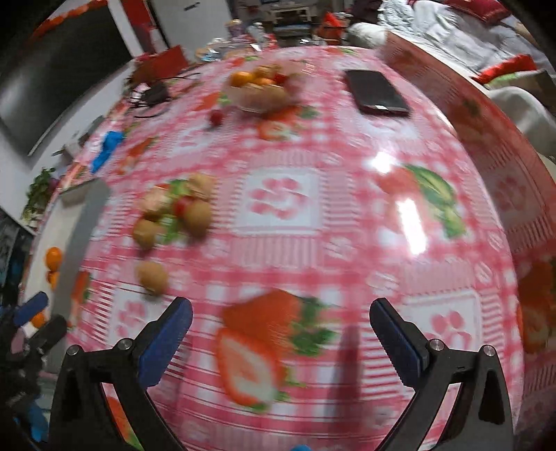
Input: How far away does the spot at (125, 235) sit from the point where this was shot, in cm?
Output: Roughly 19.6 centimetres from the viewpoint.
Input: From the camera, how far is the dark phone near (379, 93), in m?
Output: It's 0.230 metres away.
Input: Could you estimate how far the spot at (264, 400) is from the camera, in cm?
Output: That's 10.8 centimetres.
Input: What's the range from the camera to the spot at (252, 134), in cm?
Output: About 23.2 centimetres.
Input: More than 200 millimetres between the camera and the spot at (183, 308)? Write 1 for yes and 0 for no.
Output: 0
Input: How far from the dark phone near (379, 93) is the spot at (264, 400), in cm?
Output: Straight line: 36.7 centimetres.
